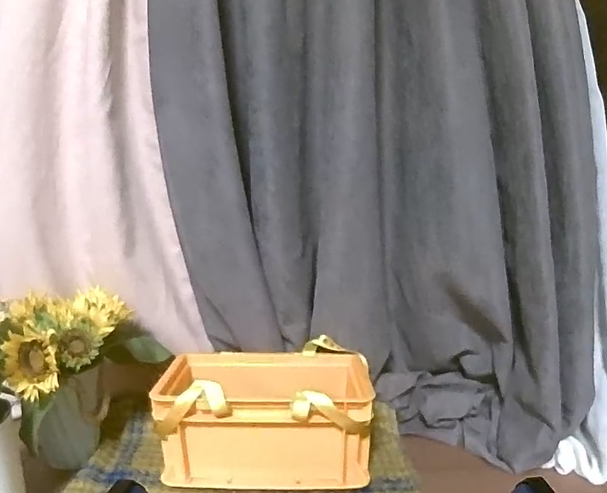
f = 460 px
Q1. the point at (x=168, y=353) or the point at (x=527, y=57) nearer to camera
Use a full sentence.
A1. Out of the point at (x=168, y=353) and the point at (x=527, y=57), closest to the camera is the point at (x=527, y=57).

Q2. Is it more than 130 centimetres from the camera to the point at (x=222, y=377)? Answer yes or no.
A2. no

Q3. From the camera's point of view, is the point at (x=40, y=463) or the point at (x=129, y=19) farther away? Use a full sentence.
A3. Given the point at (x=129, y=19) and the point at (x=40, y=463), the farther one from the lens is the point at (x=129, y=19).

Q4. how far is the point at (x=40, y=463) from the point at (x=461, y=375) in real life
Give it in cm. Use a full sentence.
A4. The segment joining the point at (x=461, y=375) and the point at (x=40, y=463) has a length of 72.4 centimetres.

Q5. how far away is the point at (x=222, y=377) from the point at (x=527, y=57)
Give it in cm. Use a full sentence.
A5. In the real scene, the point at (x=527, y=57) and the point at (x=222, y=377) are separated by 65.8 centimetres, point to point.

Q6. depth from camera for the point at (x=461, y=375)
Give it in cm. Use a full sentence.
A6. From where the picture was taken, the point at (x=461, y=375) is about 74.1 centimetres away.

